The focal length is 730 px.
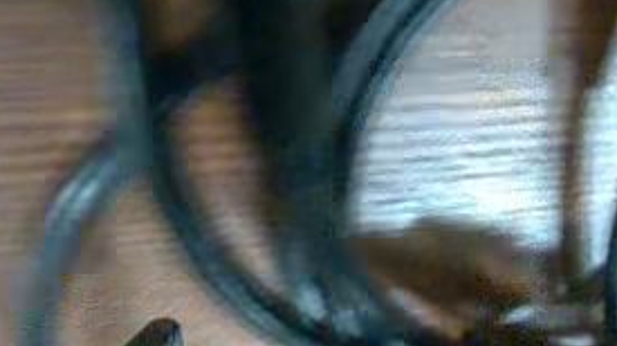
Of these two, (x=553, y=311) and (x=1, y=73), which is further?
(x=553, y=311)

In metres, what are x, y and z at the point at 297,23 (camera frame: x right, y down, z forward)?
(-0.001, -0.020, 0.097)

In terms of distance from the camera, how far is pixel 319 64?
0.330 ft

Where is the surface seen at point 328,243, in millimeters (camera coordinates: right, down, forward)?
(3, 11, 114)

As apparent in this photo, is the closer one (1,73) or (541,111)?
(1,73)

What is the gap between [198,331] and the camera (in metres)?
0.119

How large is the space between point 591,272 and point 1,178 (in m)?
0.100

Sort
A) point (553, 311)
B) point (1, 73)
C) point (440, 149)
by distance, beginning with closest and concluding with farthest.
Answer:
1. point (1, 73)
2. point (440, 149)
3. point (553, 311)

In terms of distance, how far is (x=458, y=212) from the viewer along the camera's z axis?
4.69 inches

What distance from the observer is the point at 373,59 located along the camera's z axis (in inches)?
3.98

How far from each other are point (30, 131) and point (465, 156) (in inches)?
2.51

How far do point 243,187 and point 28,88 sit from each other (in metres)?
0.033

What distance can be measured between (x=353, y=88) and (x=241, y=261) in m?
0.032

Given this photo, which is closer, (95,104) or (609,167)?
(95,104)

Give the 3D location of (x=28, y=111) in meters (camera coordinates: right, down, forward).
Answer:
(-0.036, -0.008, 0.095)

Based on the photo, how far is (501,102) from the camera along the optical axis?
11.1 centimetres

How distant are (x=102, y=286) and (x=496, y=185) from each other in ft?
0.208

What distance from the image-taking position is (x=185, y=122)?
10.1cm

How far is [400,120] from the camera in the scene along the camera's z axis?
0.355 ft

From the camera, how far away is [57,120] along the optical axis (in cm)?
9.7

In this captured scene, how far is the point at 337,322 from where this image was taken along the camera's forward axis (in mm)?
123

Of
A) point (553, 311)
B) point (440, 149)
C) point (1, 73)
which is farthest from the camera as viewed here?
point (553, 311)
